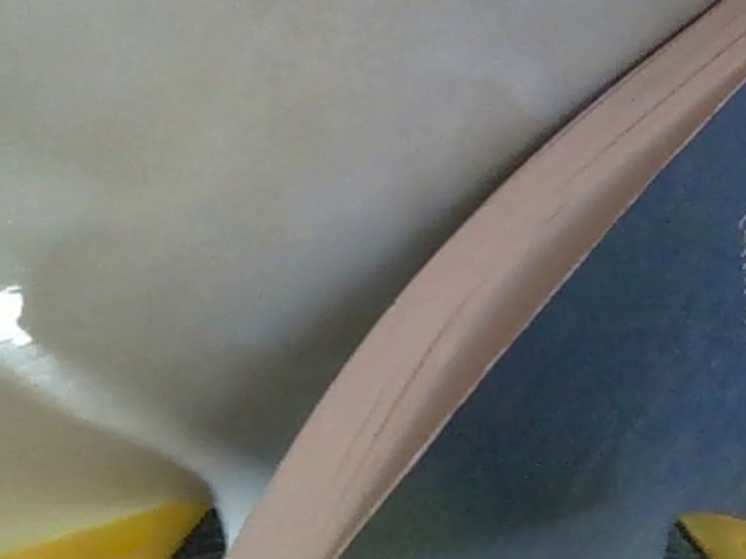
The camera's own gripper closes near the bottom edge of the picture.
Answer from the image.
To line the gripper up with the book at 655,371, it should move 3.0cm to the right and 0.7cm up.
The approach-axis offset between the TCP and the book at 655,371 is 2.7cm.
